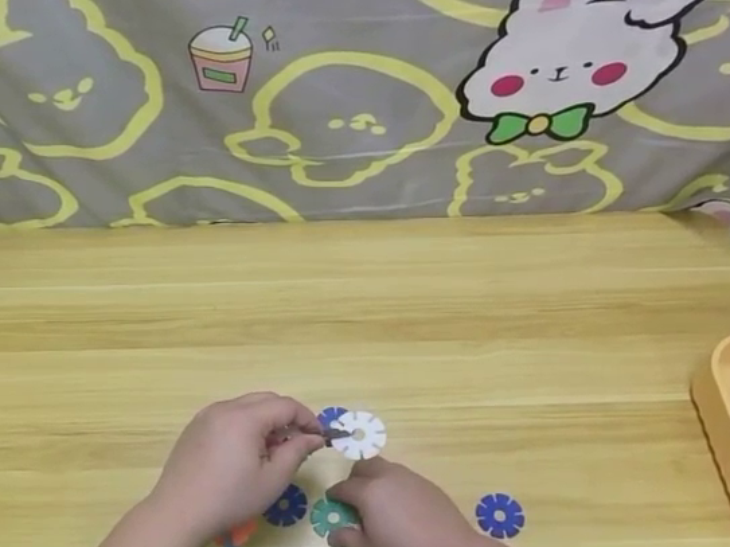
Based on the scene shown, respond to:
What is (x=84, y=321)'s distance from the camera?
65.2 cm

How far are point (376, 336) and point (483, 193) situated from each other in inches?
9.00

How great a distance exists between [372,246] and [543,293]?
20.0 cm

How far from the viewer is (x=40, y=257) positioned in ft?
2.30

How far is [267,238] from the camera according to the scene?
0.74 m

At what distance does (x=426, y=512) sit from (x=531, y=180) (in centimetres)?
43.5

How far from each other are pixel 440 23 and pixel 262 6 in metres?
0.15

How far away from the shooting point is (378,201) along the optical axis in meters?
0.74

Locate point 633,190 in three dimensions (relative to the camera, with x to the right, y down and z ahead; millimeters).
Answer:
(302, -102, 753)

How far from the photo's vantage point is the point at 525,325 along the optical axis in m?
0.69

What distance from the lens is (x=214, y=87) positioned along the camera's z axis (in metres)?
0.57

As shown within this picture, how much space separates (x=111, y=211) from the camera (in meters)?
0.71

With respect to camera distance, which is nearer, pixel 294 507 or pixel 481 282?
pixel 294 507

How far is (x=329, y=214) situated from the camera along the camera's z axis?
2.465ft

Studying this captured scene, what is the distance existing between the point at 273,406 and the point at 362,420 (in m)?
0.08

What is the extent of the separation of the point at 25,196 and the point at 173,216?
164mm

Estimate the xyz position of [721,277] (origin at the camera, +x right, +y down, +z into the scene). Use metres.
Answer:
(0.395, 0.008, 0.744)

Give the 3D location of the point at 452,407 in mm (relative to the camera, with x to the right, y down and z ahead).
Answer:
(85, 147, 617)

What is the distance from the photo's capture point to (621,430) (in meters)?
0.61
